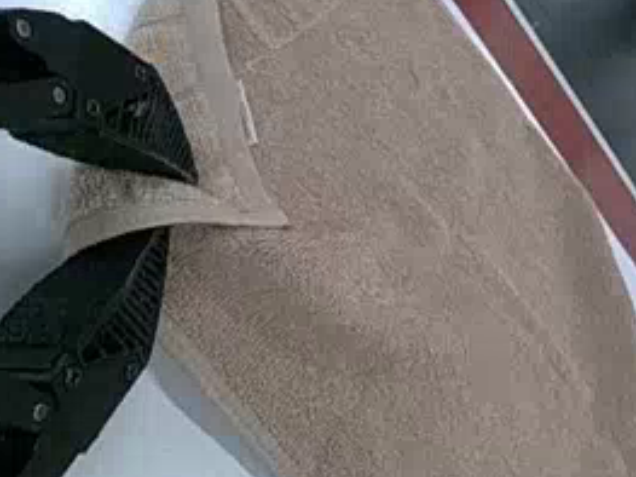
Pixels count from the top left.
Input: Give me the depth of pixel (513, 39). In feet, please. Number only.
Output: 8
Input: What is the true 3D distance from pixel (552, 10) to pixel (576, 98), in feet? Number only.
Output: 2
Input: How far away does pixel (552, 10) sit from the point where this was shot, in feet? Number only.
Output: 10
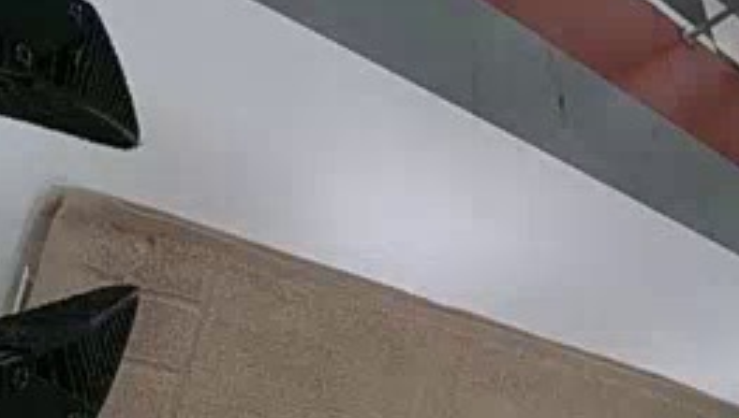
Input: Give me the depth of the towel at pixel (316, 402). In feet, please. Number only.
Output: 1
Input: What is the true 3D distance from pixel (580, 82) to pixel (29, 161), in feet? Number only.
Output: 8
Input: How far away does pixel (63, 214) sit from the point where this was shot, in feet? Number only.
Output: 1
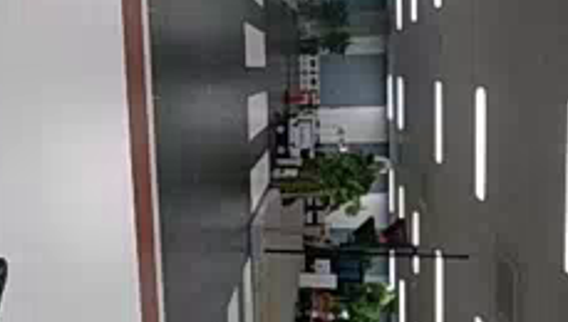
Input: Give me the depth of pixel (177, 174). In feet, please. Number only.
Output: 12
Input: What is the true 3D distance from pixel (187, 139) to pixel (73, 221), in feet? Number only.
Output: 12
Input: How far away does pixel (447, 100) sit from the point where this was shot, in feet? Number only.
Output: 27
